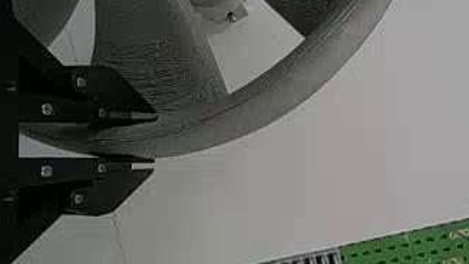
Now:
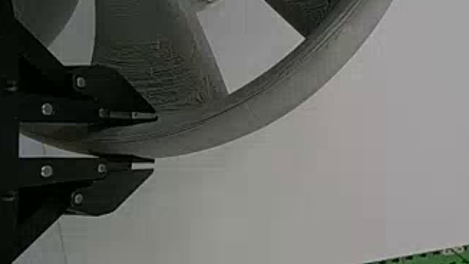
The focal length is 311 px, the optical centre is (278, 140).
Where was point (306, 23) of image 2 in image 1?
on the gripper
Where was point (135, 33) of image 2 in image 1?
moved
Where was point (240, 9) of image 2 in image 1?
[260, 26]
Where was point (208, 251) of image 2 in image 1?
[243, 233]
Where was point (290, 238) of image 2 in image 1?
[311, 219]
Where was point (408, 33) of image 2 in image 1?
[405, 41]
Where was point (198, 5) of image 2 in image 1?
[224, 23]
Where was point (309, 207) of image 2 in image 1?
[326, 192]
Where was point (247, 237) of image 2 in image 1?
[275, 219]
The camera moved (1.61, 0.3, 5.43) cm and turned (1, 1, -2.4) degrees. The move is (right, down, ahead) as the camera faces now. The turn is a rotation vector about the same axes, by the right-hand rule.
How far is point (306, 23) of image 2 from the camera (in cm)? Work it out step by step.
Match in image 1: it moves with the camera, so can't triangulate
Estimated depth ≈ 14.7 cm
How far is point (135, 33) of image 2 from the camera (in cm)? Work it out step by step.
Match in image 1: it moved, so can't triangulate
Estimated depth ≈ 15.1 cm
